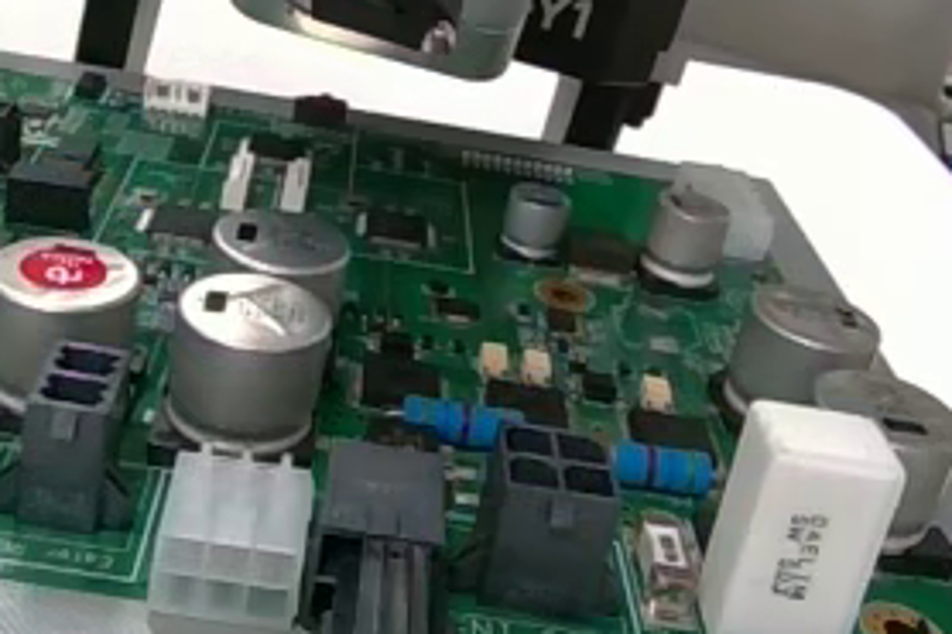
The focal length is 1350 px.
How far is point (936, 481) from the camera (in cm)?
15.4
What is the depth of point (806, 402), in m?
0.17
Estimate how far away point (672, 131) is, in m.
0.74
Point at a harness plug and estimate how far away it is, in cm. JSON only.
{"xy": [378, 611], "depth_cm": 12.2}
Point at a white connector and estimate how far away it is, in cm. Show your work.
Position in the image: (224, 556)
Edges: (220, 621), (242, 458)
Span in the image = √((242 - 220)² + (621 - 458)²) = 164 px
True span ≈ 1.6 cm
Depth = focal length · true span / span in the image = 1350 · 1.6 / 164 = 13.2 cm
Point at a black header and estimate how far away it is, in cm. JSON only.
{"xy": [371, 495], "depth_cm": 13.5}
